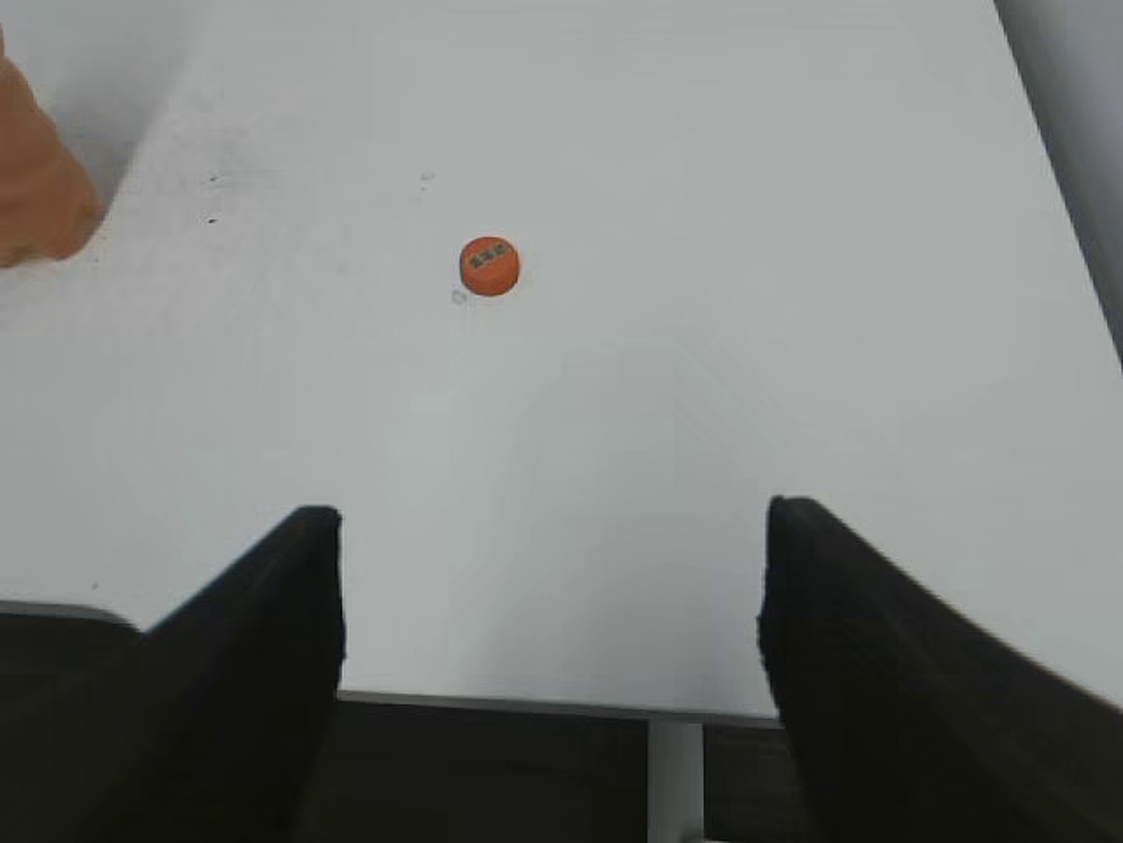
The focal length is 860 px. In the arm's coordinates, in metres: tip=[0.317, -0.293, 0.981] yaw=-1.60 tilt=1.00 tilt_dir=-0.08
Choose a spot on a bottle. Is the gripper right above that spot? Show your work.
Bottle: at (48, 197)
Where the gripper would land: (505, 794)
Error right in the image ≈ -0.212 m
Error up in the image ≈ 0.247 m
Image right, in the arm's axes = (cos(yaw), sin(yaw)) = (cos(-1.60), sin(-1.60)) = (-0.029, -1.000)
Image up, in the arm's axes = (-sin(yaw), cos(yaw)) = (1.000, -0.029)
Move = error right * image right + error up * image up = -0.212 * (-0.029, -1.000) + 0.247 * (1.000, -0.029) = (0.253, 0.205) m
New position = tip + move = (0.317, -0.293) + (0.253, 0.205) = (0.570, -0.088) m
Length of the move = sqrt(0.253^2 + 0.205^2) = 0.326 m
Lined up (within 0.02 m)? 0.326 >= 0.02, so no
